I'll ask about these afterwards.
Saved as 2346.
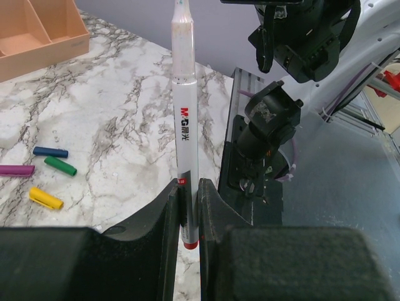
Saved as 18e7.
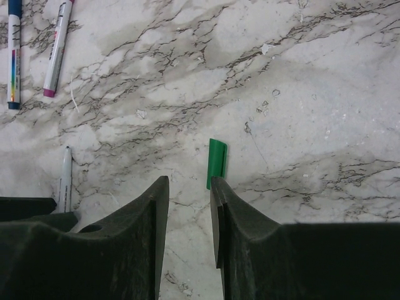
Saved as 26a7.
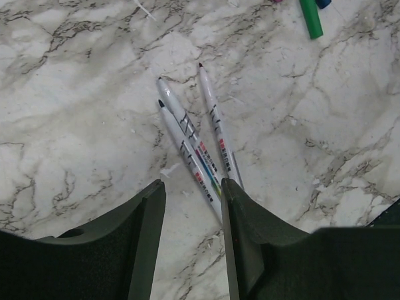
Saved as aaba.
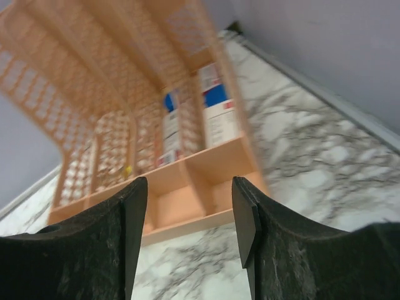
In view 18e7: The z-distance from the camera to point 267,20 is 19.7 cm.
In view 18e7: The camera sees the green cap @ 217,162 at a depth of 19.9 cm.
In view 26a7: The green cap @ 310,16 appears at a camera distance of 24.2 cm.
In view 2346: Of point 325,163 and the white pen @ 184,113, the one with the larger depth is point 325,163.
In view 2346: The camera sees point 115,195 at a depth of 34.5 cm.
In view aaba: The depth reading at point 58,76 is 46.8 cm.
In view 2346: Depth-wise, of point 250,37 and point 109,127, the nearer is point 250,37.
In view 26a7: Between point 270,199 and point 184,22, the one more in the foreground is point 184,22.
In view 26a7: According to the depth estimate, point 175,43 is 21.7 cm from the camera.
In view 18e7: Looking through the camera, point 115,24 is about 23.8 cm away.
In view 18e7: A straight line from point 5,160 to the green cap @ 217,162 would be 25.0 cm long.
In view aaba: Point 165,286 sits 32.9 cm from the camera.
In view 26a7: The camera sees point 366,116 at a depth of 27.9 cm.
